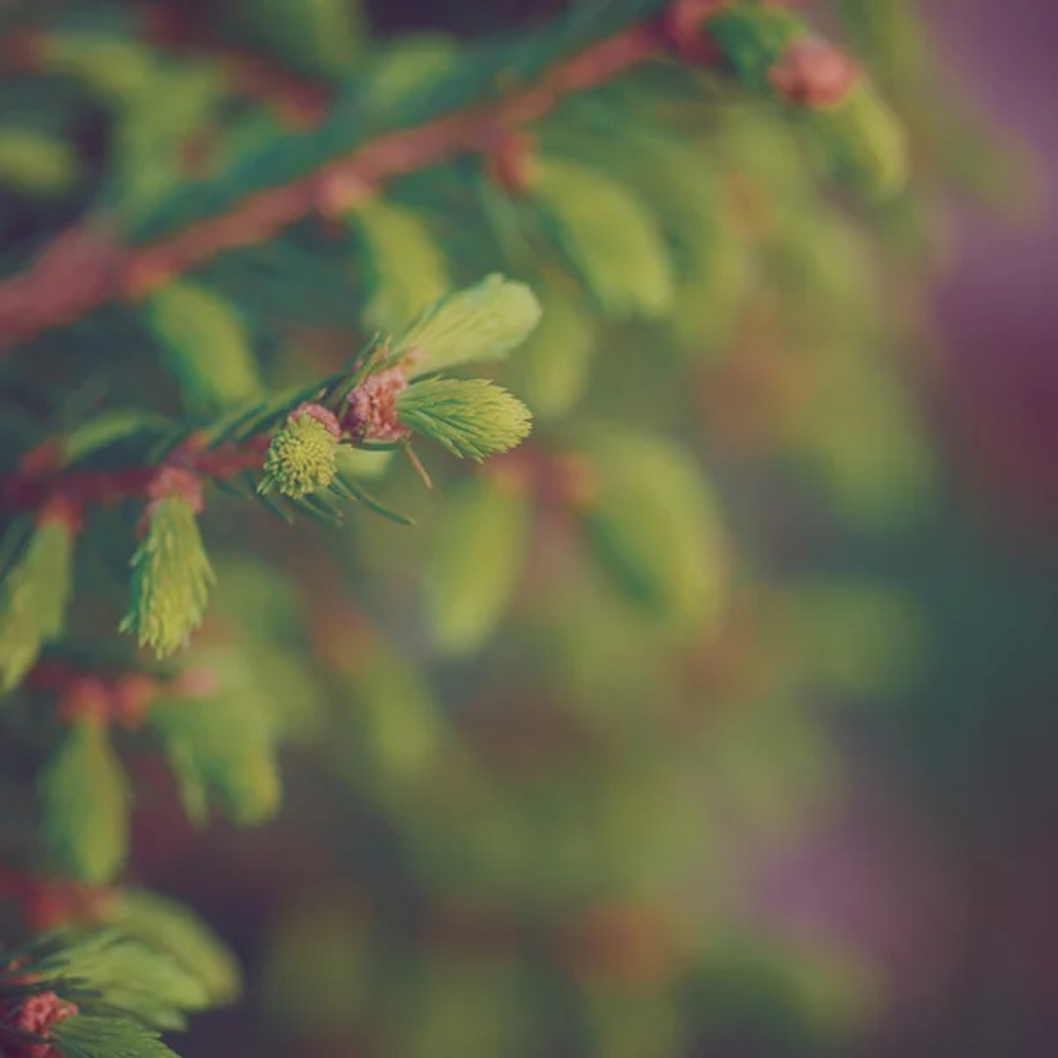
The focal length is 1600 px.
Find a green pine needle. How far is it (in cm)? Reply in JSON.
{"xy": [170, 579], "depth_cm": 22.5}
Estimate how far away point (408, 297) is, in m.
0.28
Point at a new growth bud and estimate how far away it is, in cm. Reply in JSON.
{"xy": [302, 454], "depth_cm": 20.7}
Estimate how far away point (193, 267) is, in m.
0.30
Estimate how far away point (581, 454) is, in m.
0.31
